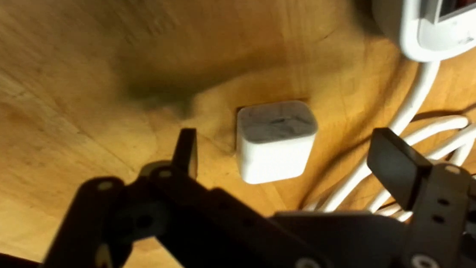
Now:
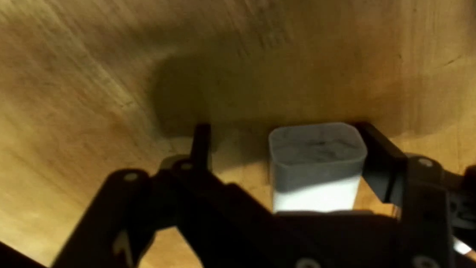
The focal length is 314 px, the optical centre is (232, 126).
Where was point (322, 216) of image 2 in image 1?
on the gripper
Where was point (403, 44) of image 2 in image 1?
[282, 24]
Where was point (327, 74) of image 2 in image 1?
[218, 54]
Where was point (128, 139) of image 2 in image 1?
[31, 126]
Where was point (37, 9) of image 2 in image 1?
out of view
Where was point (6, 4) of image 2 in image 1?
out of view
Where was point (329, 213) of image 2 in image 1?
on the gripper
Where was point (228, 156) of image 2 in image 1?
[139, 131]
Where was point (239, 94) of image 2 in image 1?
[136, 77]
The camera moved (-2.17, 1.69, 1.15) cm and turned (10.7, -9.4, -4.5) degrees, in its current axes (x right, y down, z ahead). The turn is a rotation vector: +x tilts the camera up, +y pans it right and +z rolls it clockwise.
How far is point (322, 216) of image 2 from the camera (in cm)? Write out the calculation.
Match in image 1: it moves with the camera, so can't triangulate
Depth by eye ≈ 9.3 cm
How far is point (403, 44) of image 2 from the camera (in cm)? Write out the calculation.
Match in image 1: (282, 24)
Lens distortion: small
Without the rotation = (282, 24) rotated by (-10.7, 9.4, 4.5) degrees = (339, 89)
Disparity in x = 339 − 403 = -64 px
Pixels from centre = 339 − 232 = 107 px
Depth = (focal length × move right − pixels from centre × move ahead) ÷ disparity = (314 × (-2.17) − 107 × 1.15) ÷ (-64) = (-681.38 − 123.05) ÷ (-64) = -804.43 ÷ (-64) = 12.6 cm
